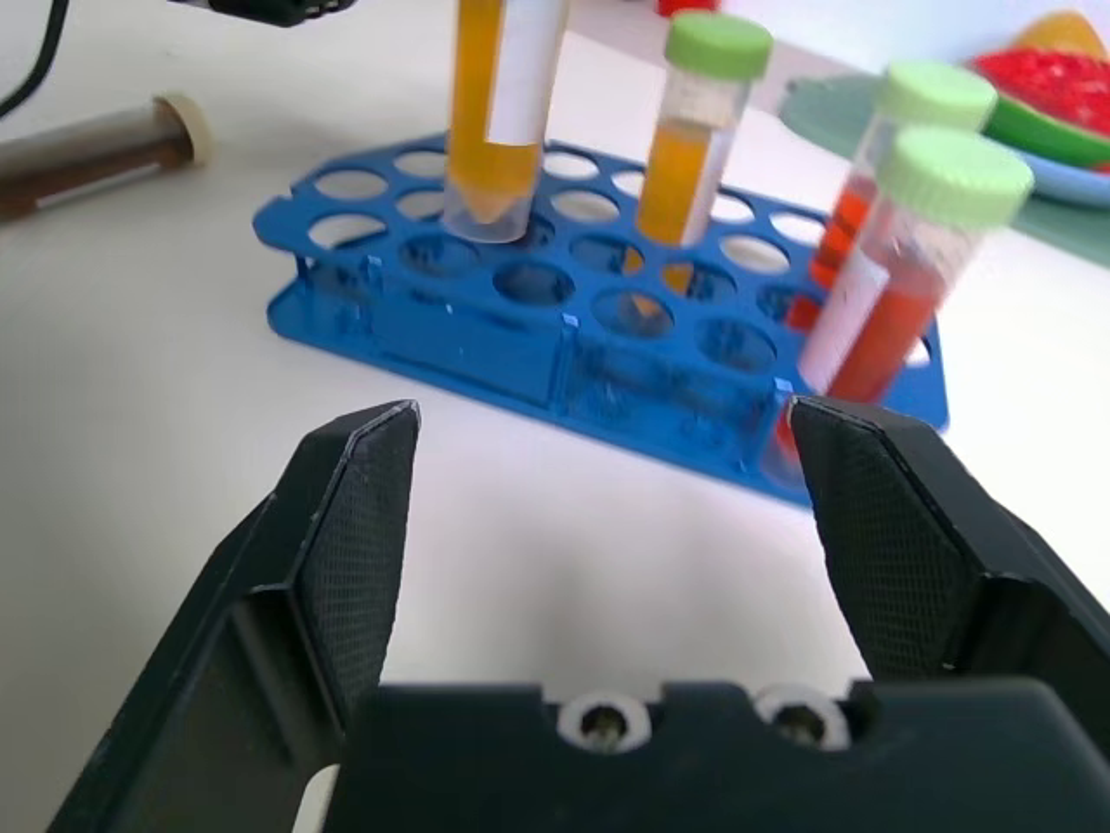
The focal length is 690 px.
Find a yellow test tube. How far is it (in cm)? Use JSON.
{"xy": [507, 51], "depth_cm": 18.3}
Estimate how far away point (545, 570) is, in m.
0.195
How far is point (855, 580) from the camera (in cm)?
8.4
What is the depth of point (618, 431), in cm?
23.5
